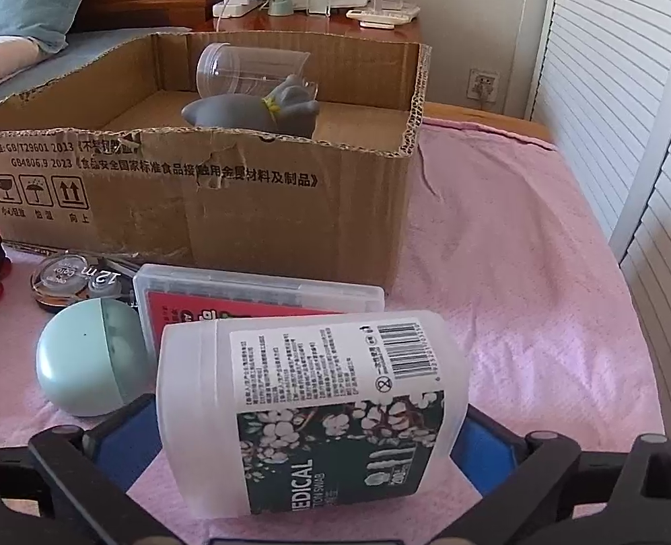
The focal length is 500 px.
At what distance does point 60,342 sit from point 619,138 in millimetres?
814

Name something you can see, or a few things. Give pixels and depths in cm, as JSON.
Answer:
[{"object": "swab jar", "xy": [315, 412], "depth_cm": 12.0}, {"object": "cardboard box", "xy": [202, 198], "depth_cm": 21.6}]

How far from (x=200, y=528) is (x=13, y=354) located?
129 millimetres

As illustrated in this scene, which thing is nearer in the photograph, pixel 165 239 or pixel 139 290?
pixel 139 290

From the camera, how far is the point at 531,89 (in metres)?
1.23

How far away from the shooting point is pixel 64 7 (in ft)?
2.94

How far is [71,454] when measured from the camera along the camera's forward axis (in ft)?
0.25

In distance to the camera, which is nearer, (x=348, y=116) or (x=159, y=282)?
(x=159, y=282)

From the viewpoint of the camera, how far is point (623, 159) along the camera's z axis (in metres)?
0.69

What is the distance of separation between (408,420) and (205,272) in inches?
3.51

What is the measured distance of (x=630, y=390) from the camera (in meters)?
0.20

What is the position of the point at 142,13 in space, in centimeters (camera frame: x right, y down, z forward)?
(-46.5, -64.5, 105.3)

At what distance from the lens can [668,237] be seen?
1.590 feet

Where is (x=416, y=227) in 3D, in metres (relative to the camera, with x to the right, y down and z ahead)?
(0.049, -0.027, 0.297)

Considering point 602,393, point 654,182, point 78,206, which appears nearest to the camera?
point 602,393

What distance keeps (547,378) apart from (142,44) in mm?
413

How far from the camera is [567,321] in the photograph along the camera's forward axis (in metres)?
0.23

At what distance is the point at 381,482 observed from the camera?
12.9 centimetres
